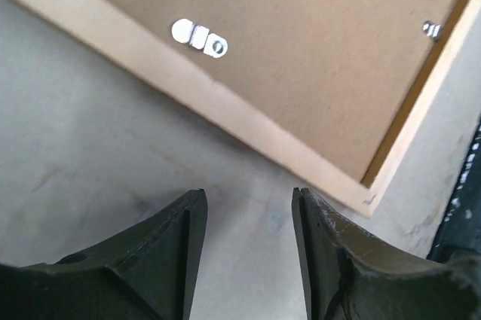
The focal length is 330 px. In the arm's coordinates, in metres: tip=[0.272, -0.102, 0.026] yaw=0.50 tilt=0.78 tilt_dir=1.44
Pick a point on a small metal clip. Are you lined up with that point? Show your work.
Small metal clip: pixel (191, 34)
Where the gripper would land if lowered straight down: (236, 186)
Offset right in the picture ≈ -0.023 m
Offset up in the picture ≈ 0.070 m
Picture right, in the arm's axes = (cos(yaw), sin(yaw)) = (cos(0.50), sin(0.50)) = (0.878, 0.479)
Picture up, in the arm's axes = (-sin(yaw), cos(yaw)) = (-0.479, 0.878)
Move = offset right · picture right + offset up · picture up = -0.023 · (0.878, 0.479) + 0.070 · (-0.479, 0.878) = (-0.054, 0.050) m
Target = tip + move = (0.272, -0.102) + (-0.054, 0.050) = (0.218, -0.052) m
Distance to move = √((-0.054)² + 0.050²) = 0.074 m
Lined up (within 0.02 m)? 0.074 ≥ 0.02, so no
